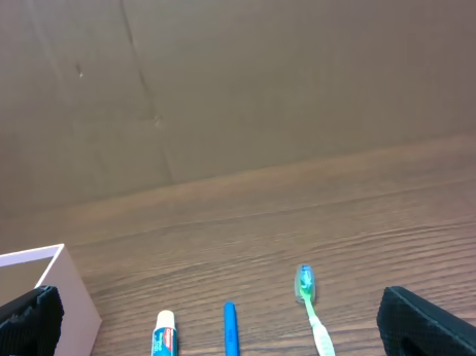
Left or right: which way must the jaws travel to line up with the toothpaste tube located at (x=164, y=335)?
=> Left
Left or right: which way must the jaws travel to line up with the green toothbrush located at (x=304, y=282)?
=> Right
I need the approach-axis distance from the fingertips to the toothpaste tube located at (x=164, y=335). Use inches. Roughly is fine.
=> Approx. 6 in
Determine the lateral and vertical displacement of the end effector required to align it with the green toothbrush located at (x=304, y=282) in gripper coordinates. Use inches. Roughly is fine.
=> Right 3 in; down 6 in
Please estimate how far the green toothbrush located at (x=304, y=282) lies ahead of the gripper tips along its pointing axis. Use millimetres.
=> Approx. 185 mm
